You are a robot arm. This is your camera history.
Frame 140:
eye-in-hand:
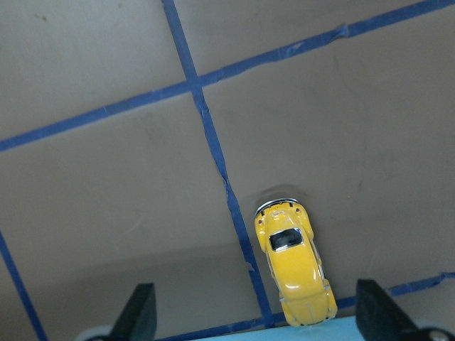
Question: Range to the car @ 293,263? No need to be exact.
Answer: 0.27 m

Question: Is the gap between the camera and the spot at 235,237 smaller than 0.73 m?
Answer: yes

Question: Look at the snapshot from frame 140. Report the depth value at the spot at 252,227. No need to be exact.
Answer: 0.31 m

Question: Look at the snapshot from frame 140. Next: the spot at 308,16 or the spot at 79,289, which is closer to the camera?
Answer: the spot at 308,16

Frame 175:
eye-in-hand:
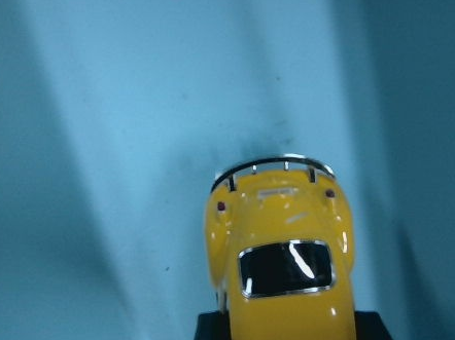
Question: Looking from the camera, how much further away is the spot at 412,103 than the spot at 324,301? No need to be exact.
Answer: 0.04 m

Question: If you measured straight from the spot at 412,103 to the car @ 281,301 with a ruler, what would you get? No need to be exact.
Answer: 0.09 m

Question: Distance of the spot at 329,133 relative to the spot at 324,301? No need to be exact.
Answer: 0.06 m

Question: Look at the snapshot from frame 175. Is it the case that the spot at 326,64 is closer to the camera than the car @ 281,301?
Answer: no

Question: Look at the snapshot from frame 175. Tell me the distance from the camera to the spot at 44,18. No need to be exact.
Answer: 0.16 m

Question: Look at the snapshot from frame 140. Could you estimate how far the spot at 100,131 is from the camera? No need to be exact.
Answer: 0.30 m

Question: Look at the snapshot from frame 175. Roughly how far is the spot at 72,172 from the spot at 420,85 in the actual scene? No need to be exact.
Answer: 0.13 m

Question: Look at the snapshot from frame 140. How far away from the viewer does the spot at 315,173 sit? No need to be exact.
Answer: 0.29 m

